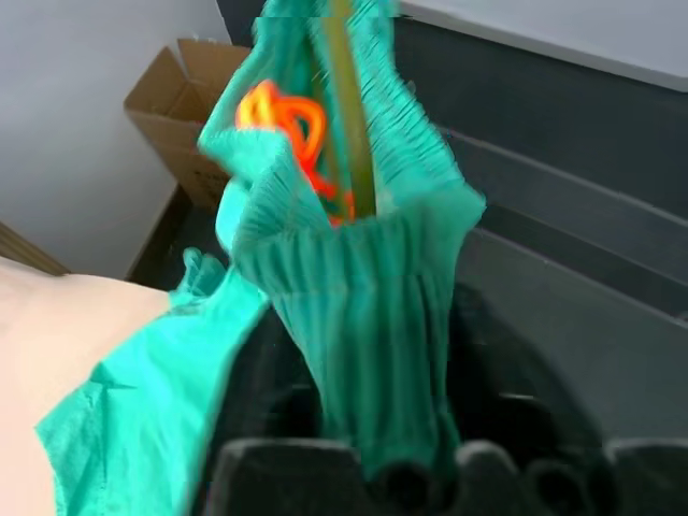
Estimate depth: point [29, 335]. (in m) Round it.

Its depth is about 0.30 meters.

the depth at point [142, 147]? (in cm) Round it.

97 centimeters from the camera.

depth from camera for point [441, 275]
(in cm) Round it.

Maybe 6 centimeters.

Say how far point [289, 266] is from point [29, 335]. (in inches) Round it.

Roughly 13 inches in a straight line.

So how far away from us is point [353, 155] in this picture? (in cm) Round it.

10 centimeters or so.

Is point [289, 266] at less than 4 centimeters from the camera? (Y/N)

N

